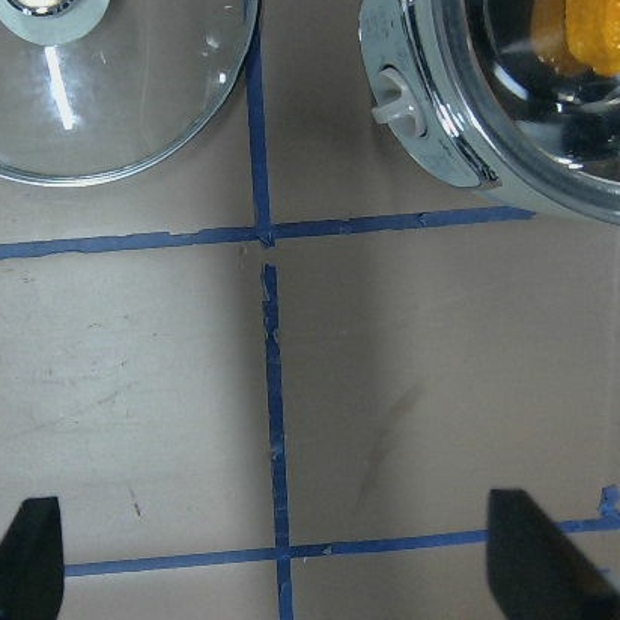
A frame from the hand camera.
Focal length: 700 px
From the fingertips, how far forward (along the gripper axis) is the lid at (134, 94)? Answer in centimetres. Reply in plain English.
Roughly 29 centimeters.
lateral offset of the lid at (134, 94) from the gripper fingers? Answer in centimetres. Reply in plain English.
Maybe 6 centimeters left.
Up or down in the image to point at the lid at (134, 94)? Reply in plain English.
Head up to aim at the lid at (134, 94).
